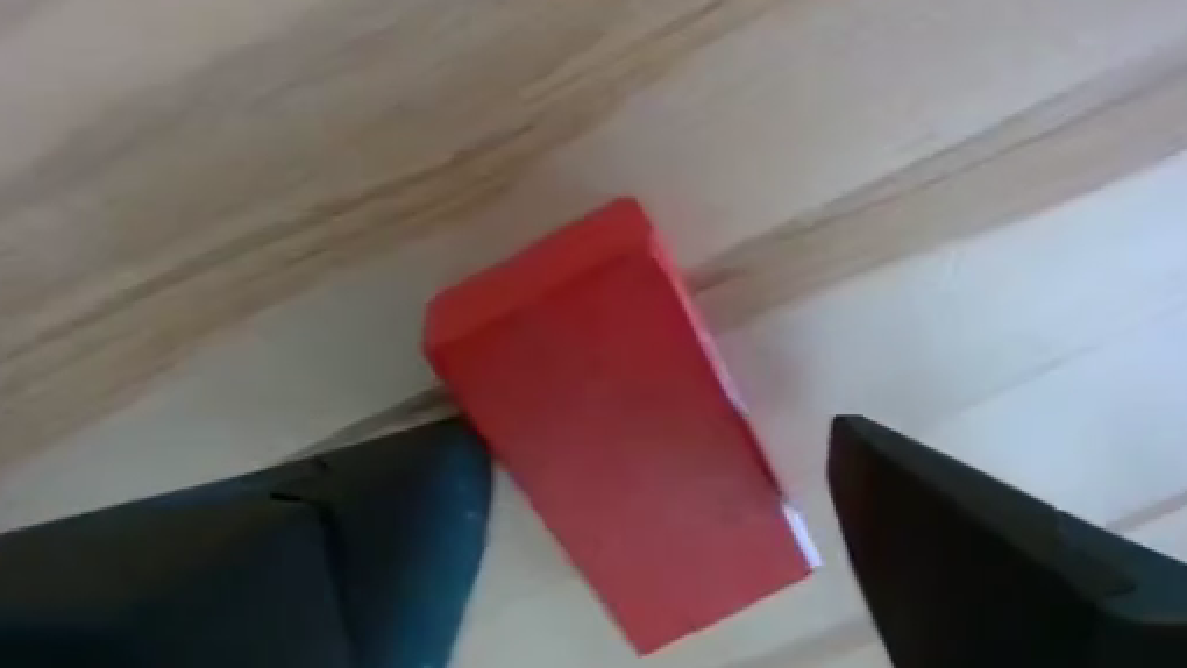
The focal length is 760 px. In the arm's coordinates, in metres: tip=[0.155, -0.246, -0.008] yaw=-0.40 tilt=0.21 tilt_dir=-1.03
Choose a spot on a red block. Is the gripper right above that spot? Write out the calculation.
Red block: at (620, 443)
Going straight down, the gripper lands at: (661, 453)
Gap right in the picture ≈ -0.008 m
Gap up in the picture ≈ 0.009 m
Picture right, in the arm's axes = (cos(yaw), sin(yaw)) = (cos(-0.40), sin(-0.40)) = (0.921, -0.389)
Picture up, in the arm's axes = (-sin(yaw), cos(yaw)) = (0.389, 0.921)
Move = gap right * picture right + gap up * picture up = -0.008 * (0.921, -0.389) + 0.009 * (0.389, 0.921) = (-0.004, 0.011) m
Goal = tip + move = (0.155, -0.246) + (-0.004, 0.011) = (0.151, -0.235) m
Length of the move = sqrt((-0.004)^2 + 0.011^2) = 0.012 m
Lined up (within 0.02 m)? 0.012 < 0.02, so yes
